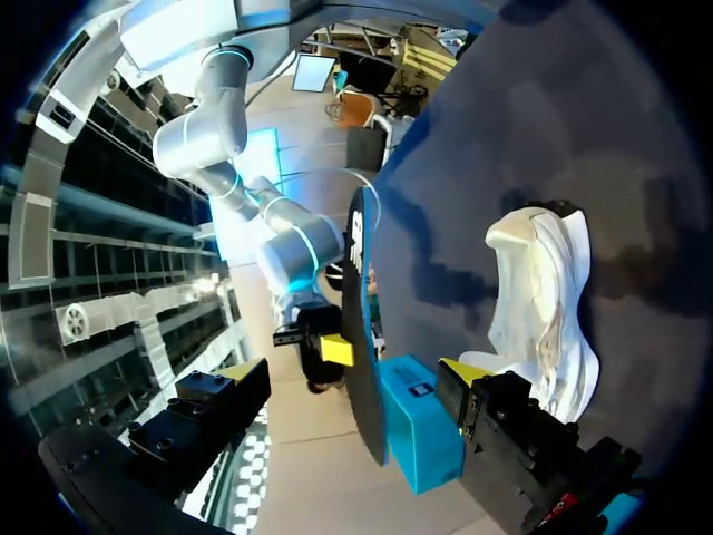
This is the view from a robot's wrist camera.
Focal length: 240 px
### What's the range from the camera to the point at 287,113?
Looks like 1.990 m.

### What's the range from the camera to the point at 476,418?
Looks like 0.061 m.

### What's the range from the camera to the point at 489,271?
Looks like 0.343 m.

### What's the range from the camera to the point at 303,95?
Looks like 2.013 m.

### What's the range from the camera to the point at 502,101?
Looks like 0.213 m.

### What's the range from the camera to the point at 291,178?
Looks like 2.011 m.

